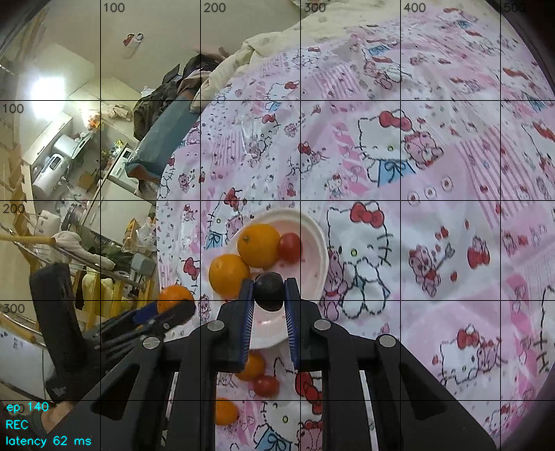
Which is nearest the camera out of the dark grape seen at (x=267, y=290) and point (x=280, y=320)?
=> the dark grape seen at (x=267, y=290)
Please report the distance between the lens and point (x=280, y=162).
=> 14.1 inches
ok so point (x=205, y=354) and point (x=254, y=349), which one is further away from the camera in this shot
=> point (x=254, y=349)
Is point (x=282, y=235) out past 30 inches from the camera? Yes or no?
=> no
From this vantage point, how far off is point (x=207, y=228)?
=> 16.8 inches
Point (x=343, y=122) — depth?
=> 12.5 inches
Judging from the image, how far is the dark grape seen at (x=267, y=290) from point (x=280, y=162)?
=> 11.3 inches
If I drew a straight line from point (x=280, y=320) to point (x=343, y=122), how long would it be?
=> 12.8 inches
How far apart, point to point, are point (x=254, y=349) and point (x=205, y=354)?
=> 8.8 inches
